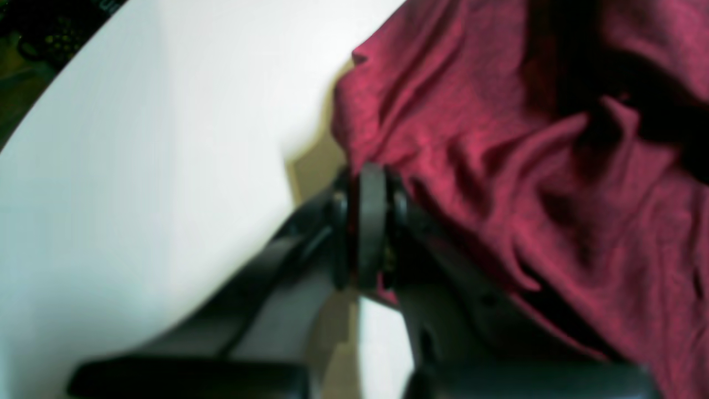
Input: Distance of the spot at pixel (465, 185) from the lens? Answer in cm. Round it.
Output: About 12 centimeters
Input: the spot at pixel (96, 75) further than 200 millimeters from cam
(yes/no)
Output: No
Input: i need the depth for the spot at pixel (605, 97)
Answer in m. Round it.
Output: About 0.13 meters
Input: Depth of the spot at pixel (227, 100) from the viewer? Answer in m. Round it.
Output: About 0.13 meters
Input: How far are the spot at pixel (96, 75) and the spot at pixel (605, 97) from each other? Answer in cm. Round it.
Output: About 22 centimeters
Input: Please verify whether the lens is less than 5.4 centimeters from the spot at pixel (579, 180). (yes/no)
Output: No
